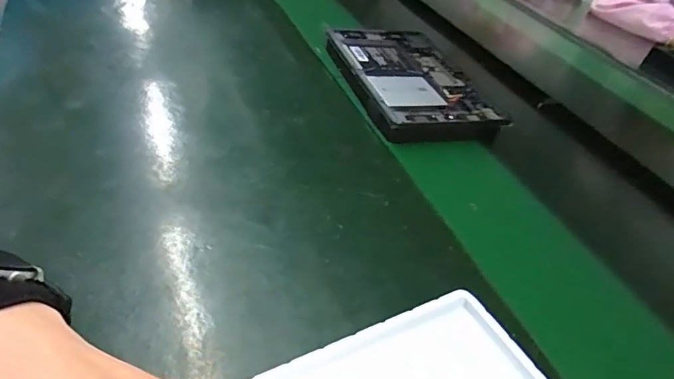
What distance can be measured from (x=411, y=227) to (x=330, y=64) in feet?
1.127

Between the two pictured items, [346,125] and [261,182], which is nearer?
[261,182]

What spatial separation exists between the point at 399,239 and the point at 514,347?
12.1cm

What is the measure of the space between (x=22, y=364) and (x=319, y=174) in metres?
0.296

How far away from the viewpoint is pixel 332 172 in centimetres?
44.7

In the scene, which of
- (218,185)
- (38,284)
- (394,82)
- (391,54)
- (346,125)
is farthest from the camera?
(391,54)

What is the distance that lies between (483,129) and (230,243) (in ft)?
1.117

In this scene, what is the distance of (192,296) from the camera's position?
0.320 m

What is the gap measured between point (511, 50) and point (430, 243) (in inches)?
36.87

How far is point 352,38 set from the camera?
2.230 ft

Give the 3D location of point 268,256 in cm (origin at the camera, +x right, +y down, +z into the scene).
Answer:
(-5.3, 5.2, 35.1)

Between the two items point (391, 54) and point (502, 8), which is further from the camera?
point (502, 8)

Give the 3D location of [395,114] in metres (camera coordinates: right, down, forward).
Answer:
(0.069, -0.089, 0.533)

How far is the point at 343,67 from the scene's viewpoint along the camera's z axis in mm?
630

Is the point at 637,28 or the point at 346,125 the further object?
the point at 637,28

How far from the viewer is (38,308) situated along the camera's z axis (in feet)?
0.666

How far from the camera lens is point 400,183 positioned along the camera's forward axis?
439mm

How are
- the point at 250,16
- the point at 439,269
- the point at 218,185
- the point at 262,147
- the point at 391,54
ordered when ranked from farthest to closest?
the point at 250,16 → the point at 391,54 → the point at 262,147 → the point at 218,185 → the point at 439,269

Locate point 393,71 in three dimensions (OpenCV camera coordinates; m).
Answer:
(0.076, -0.159, 0.607)

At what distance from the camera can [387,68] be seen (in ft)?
2.031

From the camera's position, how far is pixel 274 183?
1.378 feet

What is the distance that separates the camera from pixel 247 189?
0.408 metres

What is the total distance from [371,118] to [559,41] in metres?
0.724
